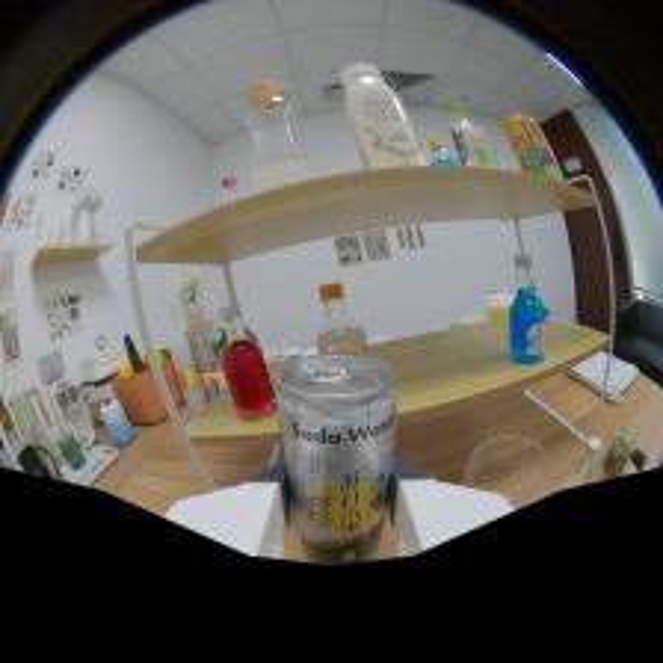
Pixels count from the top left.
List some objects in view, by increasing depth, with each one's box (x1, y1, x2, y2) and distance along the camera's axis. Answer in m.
- clear glass bowl: [465, 435, 551, 509]; 0.133 m
- glass bottle with cork lid: [246, 80, 308, 192]; 0.151 m
- blue liquid bottle: [509, 255, 548, 364]; 0.176 m
- clear bottle with orange cap: [317, 281, 367, 355]; 0.188 m
- wooden shelf: [136, 166, 595, 266]; 0.189 m
- red liquid bottle: [222, 308, 275, 420]; 0.198 m
- wooden shelf: [186, 320, 607, 441]; 0.222 m
- orange box: [112, 358, 184, 426]; 0.522 m

